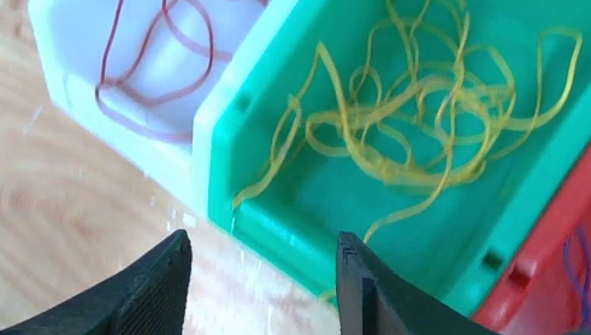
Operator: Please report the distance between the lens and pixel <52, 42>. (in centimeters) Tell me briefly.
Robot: Looking through the camera, pixel <52, 42> is about 26.2 centimeters away.
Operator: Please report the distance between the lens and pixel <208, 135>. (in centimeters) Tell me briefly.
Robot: The estimated depth of pixel <208, 135> from the camera is 21.5 centimeters.
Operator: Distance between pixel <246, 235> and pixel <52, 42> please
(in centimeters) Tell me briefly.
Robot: The distance separating pixel <246, 235> and pixel <52, 42> is roughly 14.0 centimeters.
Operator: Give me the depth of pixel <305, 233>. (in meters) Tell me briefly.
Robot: Measured from the camera, pixel <305, 233> is 0.236 meters away.
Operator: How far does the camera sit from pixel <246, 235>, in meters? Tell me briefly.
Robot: Seen from the camera, pixel <246, 235> lies at a depth of 0.247 meters.
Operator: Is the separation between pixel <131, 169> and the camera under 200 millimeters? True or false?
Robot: false
